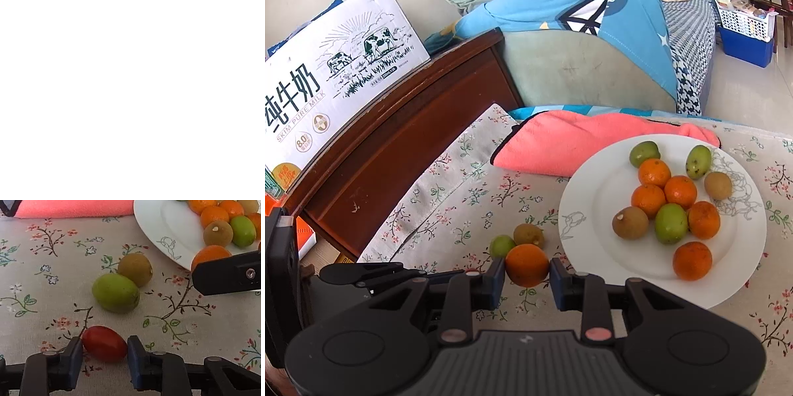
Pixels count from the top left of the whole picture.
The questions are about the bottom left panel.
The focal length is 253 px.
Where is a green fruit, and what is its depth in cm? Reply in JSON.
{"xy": [115, 293], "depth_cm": 18.3}
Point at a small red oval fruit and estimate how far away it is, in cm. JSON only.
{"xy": [105, 344], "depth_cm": 14.5}
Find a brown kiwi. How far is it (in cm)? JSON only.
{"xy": [135, 269], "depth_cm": 19.6}
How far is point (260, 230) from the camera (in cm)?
23.7
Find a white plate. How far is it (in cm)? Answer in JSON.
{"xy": [161, 206], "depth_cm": 27.7}
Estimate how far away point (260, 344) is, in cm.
17.4
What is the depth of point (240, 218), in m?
0.234
